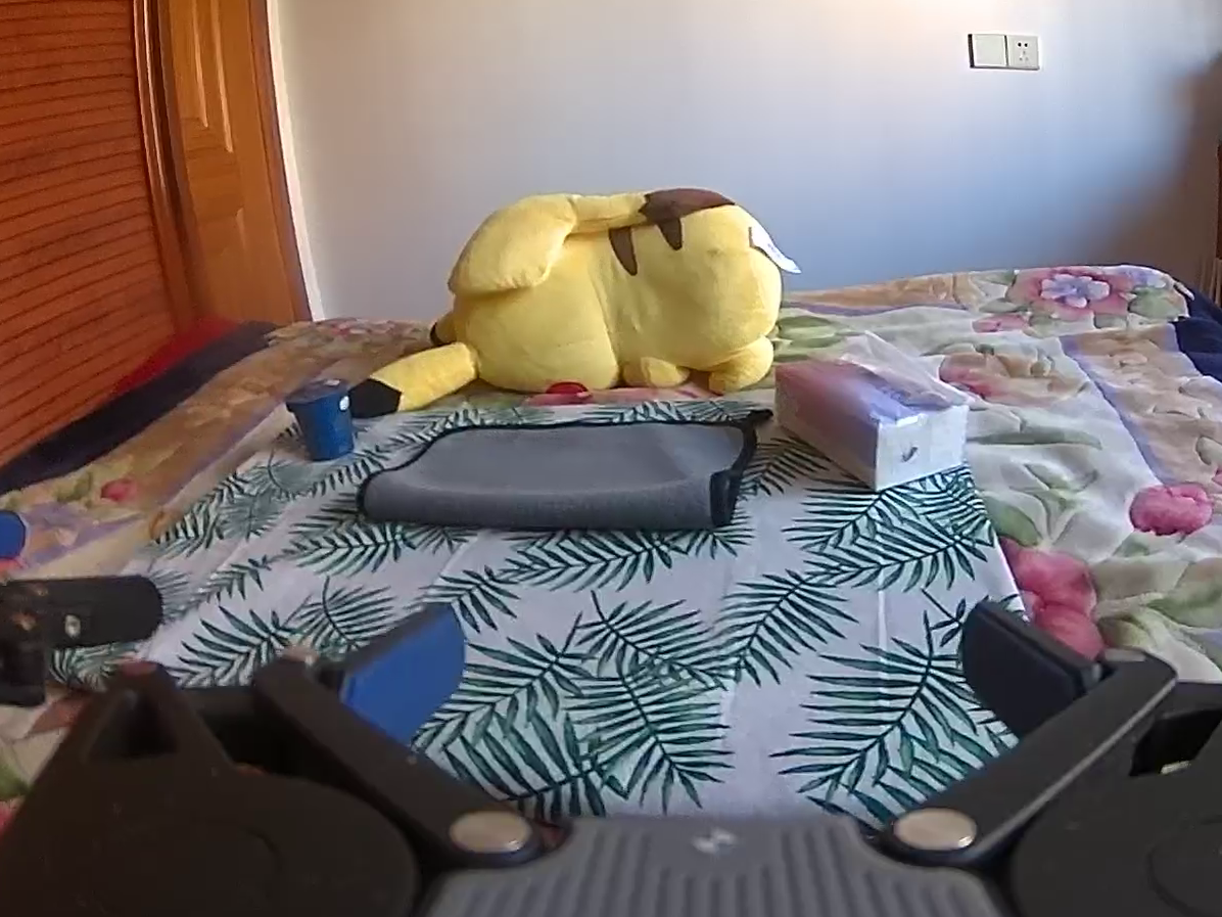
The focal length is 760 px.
How long is it, the pink tissue pack? A rough figure will do. Write numbers in words.
Answer:
fifteen centimetres
Do you know how wide the pink tissue pack is? A rough figure will do. Write numbers in words.
Answer:
ten centimetres
The yellow plush toy or the floral bedspread near x=1153, y=516: which one is nearer the camera?
Answer:
the floral bedspread
Estimate depth: the pink tissue pack. A rough figure will do. Write numbers in words.
Answer:
fifty-two centimetres
